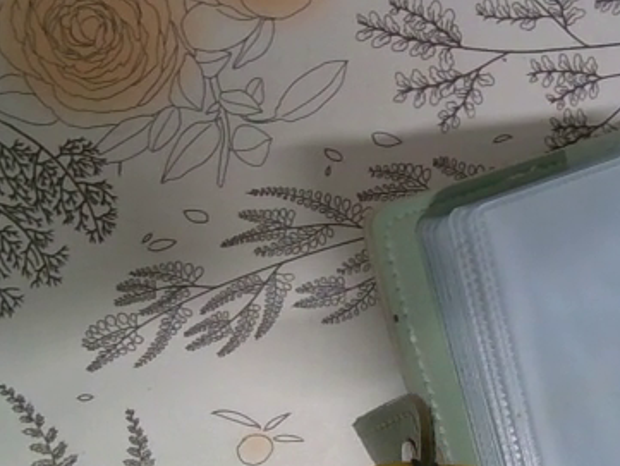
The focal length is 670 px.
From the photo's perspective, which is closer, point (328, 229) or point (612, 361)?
point (612, 361)

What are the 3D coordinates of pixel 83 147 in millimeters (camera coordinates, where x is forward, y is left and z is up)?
(158, 50, 19)

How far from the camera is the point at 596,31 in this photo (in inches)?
6.37

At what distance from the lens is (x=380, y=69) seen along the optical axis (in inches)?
6.29

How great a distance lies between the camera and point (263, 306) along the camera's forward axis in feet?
0.53

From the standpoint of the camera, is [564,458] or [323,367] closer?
[564,458]

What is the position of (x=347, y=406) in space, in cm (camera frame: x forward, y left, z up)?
(16.5, -1.0, -4.3)

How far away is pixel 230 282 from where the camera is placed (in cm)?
16.2

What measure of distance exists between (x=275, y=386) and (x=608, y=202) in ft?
0.29

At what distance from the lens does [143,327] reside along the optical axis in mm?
161

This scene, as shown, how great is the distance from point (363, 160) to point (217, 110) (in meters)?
0.04

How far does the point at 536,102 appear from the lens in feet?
0.53

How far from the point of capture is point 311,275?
0.533ft

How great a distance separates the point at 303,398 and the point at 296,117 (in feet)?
0.22

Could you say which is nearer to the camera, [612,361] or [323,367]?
[612,361]

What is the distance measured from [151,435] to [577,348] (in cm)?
10.1

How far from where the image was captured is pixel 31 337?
0.525 ft

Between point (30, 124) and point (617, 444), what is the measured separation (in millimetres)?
149

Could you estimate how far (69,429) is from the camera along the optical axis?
16.2 cm

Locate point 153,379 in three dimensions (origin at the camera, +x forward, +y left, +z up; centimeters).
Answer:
(16.2, 3.6, -3.4)
